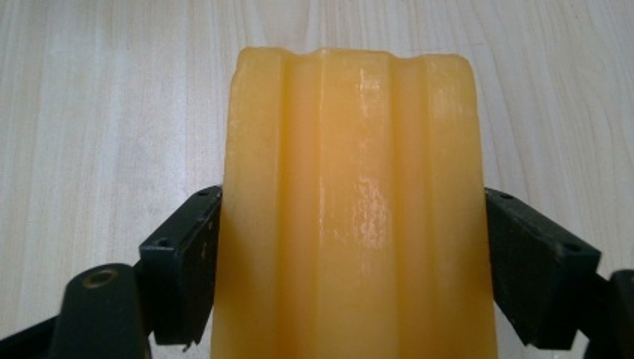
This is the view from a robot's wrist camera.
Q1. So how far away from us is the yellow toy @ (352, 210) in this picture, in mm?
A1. The yellow toy @ (352, 210) sits about 80 millimeters away.

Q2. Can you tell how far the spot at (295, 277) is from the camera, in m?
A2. Somewhere near 0.078 meters.

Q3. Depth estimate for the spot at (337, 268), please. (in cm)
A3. It's 7.7 centimeters away.

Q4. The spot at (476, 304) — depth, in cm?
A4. Roughly 7.7 centimeters from the viewpoint.

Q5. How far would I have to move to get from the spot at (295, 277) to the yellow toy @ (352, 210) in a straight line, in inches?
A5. Close to 0.8 inches.

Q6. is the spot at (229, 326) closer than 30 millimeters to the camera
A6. No.

